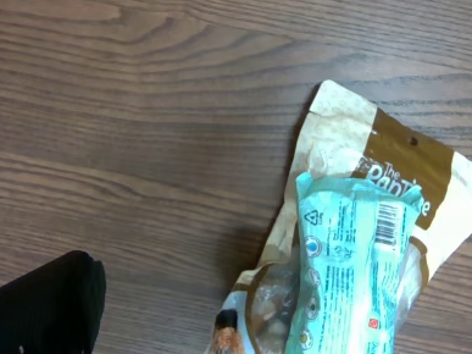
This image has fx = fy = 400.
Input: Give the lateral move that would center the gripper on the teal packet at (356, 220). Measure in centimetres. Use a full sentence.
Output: The lateral offset of the teal packet at (356, 220) from the gripper fingertips is 4.3 centimetres right.
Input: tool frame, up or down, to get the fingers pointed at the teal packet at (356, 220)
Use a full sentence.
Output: To aim directly at the teal packet at (356, 220), the end effector must shift, in its own frame, down.
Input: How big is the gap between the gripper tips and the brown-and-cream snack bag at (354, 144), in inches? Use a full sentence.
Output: From the fingertips, the distance to the brown-and-cream snack bag at (354, 144) comes to 6.9 inches.
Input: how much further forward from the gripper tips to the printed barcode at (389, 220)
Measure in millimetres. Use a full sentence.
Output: Along where the gripper points, the separation between its tips and the printed barcode at (389, 220) is 125 millimetres.
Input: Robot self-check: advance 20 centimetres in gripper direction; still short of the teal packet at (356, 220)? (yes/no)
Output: No
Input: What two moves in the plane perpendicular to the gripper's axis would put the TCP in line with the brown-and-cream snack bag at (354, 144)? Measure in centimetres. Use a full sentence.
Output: To center the brown-and-cream snack bag at (354, 144) on the tool axis, the gripper moves 4.5 centimetres right and 4.8 centimetres down.
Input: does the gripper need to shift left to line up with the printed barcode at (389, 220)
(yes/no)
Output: No
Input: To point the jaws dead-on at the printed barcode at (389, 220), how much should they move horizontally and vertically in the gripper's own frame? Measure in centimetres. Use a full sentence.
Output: The alignment correction needed for the printed barcode at (389, 220) in the gripper's own frame is 6.4 centimetres right and 8.2 centimetres down.
